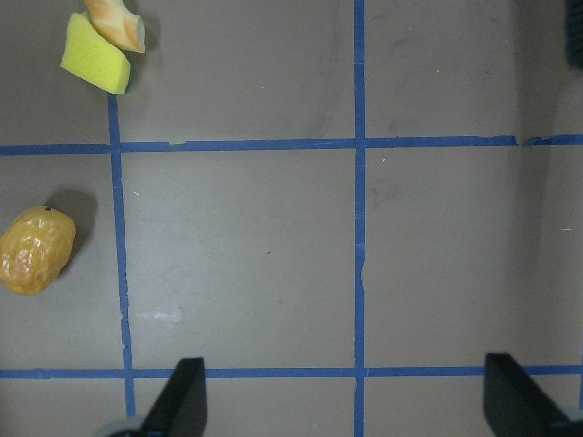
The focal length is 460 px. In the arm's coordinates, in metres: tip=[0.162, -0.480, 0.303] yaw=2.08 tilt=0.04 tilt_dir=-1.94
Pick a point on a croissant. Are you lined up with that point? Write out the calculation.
Croissant: at (123, 27)
Where the gripper would land: (329, 238)
Error right in the image ≈ -0.185 m
Error up in the image ≈ 0.203 m
Image right, in the arm's axes = (cos(yaw), sin(yaw)) = (cos(2.08), sin(2.08)) = (-0.487, 0.873)
Image up, in the arm's axes = (-sin(yaw), cos(yaw)) = (-0.873, -0.487)
Move = error right · image right + error up · image up = -0.185 · (-0.487, 0.873) + 0.203 · (-0.873, -0.487) = (-0.087, -0.260) m
New position = tip + move = (0.162, -0.480) + (-0.087, -0.260) = (0.075, -0.740) m
Distance to move = √((-0.087)² + (-0.260)²) = 0.274 m
Lined up (within 0.02 m)? 0.274 ≥ 0.02, so no
